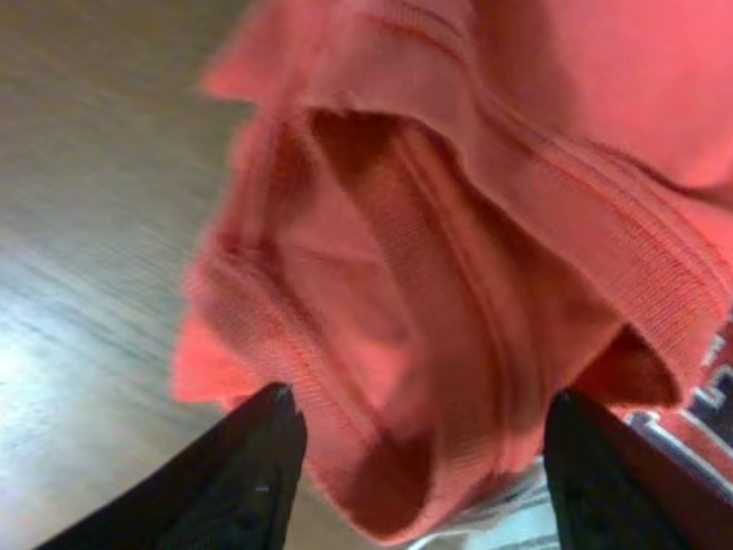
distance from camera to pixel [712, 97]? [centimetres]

8.9 centimetres.

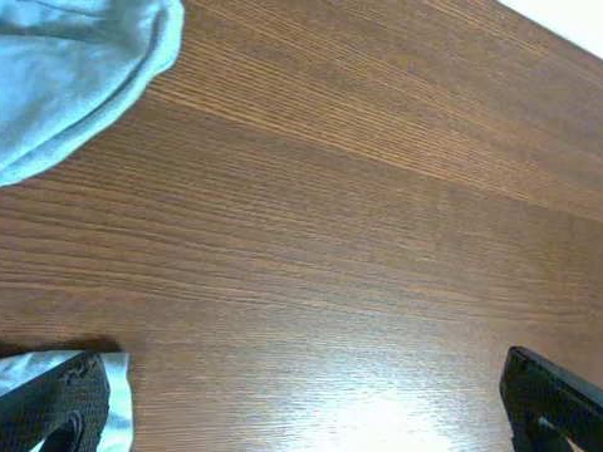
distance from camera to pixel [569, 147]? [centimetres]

35.6 centimetres.

